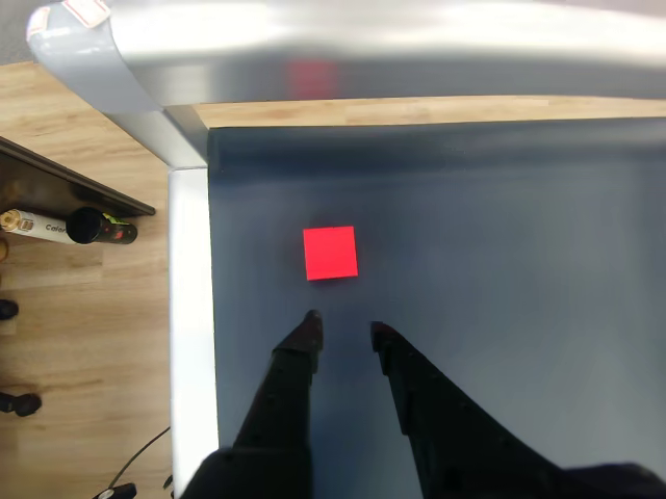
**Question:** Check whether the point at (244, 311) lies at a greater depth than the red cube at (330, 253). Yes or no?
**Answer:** Yes.

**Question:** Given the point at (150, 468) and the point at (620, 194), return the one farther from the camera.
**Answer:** The point at (150, 468).

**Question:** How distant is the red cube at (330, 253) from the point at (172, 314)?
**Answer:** ~4.5 inches.

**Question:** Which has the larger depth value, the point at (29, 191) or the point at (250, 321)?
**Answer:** The point at (29, 191).

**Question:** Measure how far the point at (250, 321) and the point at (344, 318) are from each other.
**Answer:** ~2.5 inches.

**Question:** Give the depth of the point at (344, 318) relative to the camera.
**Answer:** ~7.0 inches.

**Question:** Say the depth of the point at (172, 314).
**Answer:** ~6.8 inches.

